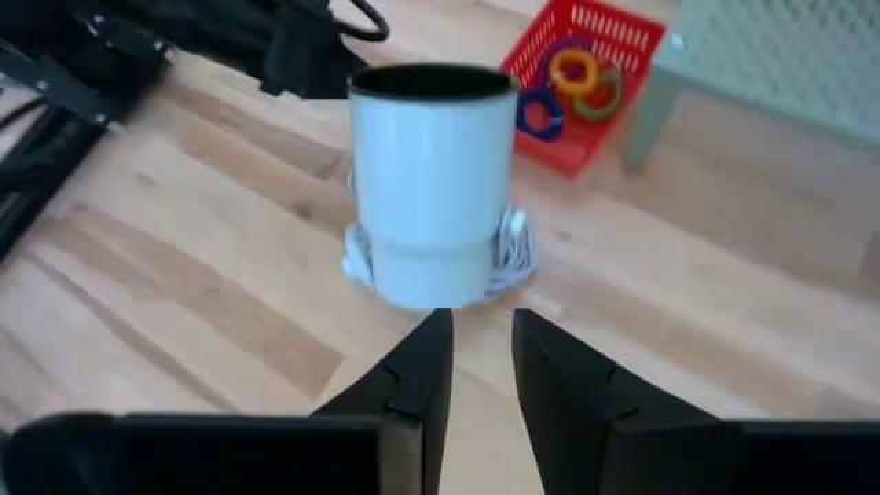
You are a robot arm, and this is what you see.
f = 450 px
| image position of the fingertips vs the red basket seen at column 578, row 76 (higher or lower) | Lower. |
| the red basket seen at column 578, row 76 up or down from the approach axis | Up. |
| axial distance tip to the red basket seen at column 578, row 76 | 14.2in. |
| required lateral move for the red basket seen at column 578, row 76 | Right. |
